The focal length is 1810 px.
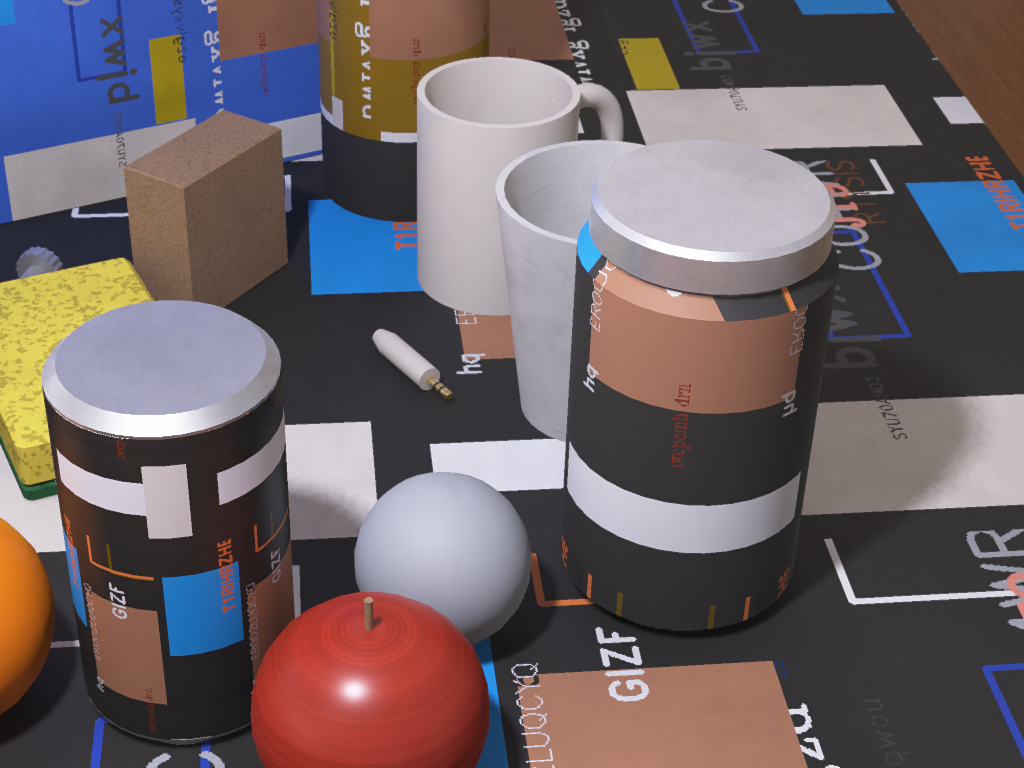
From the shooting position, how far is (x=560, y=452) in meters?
0.677

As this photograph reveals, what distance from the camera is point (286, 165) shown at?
858 mm

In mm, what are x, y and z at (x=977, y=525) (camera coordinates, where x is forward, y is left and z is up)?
(648, -167, -51)

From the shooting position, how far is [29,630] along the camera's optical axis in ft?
1.740

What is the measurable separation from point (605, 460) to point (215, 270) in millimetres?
239

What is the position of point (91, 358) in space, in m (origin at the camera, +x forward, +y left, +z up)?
(0.502, 0.117, 0.007)

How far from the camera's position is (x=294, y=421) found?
0.688 meters

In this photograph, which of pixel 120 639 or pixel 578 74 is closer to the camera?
pixel 120 639

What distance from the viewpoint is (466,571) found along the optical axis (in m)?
0.553

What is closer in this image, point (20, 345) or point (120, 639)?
point (120, 639)

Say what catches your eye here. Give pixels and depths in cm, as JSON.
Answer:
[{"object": "jar", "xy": [695, 380], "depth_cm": 53.4}, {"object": "box", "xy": [209, 211], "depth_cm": 72.1}]

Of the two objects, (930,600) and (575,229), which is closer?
(930,600)

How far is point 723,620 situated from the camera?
589mm

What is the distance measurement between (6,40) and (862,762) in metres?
0.462

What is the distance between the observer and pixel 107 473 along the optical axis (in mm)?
489

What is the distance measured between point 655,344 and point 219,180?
25.7 cm

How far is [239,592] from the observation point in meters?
0.521

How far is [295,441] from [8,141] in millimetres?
215
